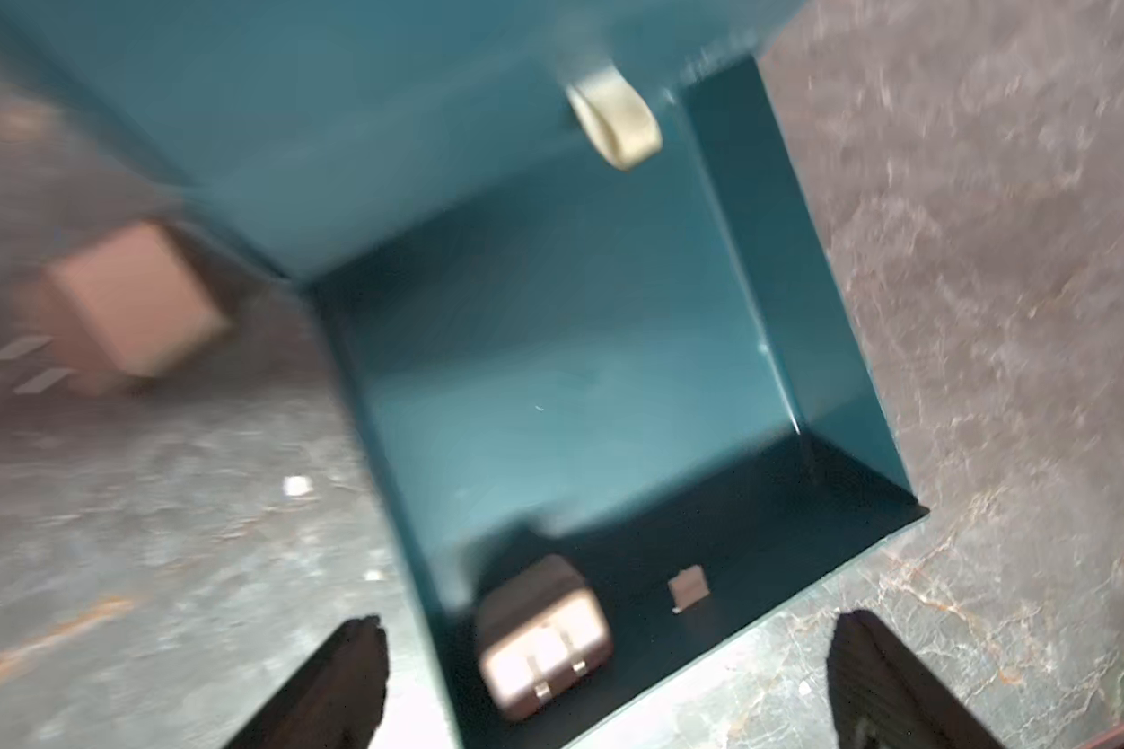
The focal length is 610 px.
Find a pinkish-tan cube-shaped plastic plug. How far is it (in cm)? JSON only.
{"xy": [547, 649], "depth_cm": 20.3}
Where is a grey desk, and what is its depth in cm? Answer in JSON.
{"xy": [1058, 233], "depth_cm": 36.0}
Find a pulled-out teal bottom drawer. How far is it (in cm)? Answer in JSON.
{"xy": [777, 251], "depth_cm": 26.7}
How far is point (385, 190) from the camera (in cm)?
15.0
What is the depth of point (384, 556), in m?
0.24
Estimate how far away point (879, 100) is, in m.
0.34
